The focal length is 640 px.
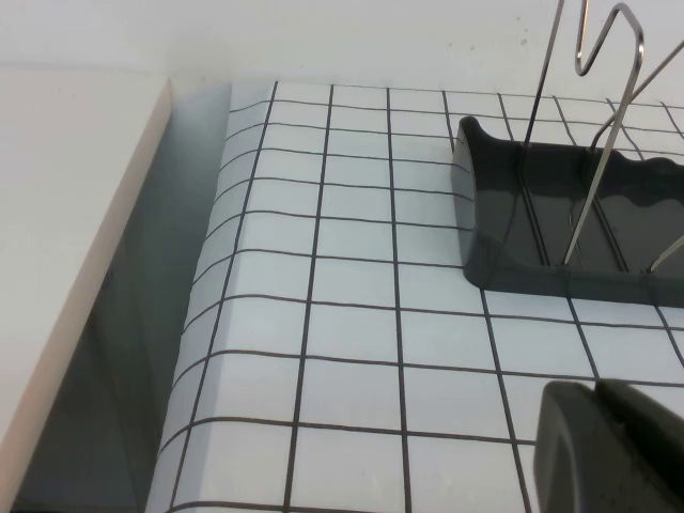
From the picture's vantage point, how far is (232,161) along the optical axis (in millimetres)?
471

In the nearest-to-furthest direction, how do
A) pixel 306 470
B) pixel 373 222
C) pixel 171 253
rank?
pixel 306 470 < pixel 373 222 < pixel 171 253

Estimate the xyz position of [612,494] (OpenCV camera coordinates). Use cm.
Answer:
(3.2, 2.6, 7.5)

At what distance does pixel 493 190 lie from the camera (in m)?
0.471

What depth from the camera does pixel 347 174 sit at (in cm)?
46.4

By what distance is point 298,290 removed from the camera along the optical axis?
1.232 ft

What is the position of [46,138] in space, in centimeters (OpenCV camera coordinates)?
(-21.5, -9.4, 48.1)

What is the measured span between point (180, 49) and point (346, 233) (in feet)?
0.876

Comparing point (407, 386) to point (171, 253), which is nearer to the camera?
point (407, 386)

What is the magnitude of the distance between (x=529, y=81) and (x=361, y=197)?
0.234m

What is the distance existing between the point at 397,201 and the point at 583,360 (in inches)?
6.41

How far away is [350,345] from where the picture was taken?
347mm

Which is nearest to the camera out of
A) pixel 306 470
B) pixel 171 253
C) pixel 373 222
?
pixel 306 470

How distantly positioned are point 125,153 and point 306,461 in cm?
28.4

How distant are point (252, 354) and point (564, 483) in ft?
0.846

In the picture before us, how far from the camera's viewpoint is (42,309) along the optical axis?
35.0 centimetres

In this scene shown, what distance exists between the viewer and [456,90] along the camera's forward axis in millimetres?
580

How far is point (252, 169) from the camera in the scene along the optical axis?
1.521ft

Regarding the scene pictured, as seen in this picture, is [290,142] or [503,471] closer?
[503,471]

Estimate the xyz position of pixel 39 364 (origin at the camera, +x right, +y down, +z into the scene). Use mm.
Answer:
(-149, 50, 325)

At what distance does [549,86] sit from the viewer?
1.903 feet

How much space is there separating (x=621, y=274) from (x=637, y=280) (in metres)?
0.011
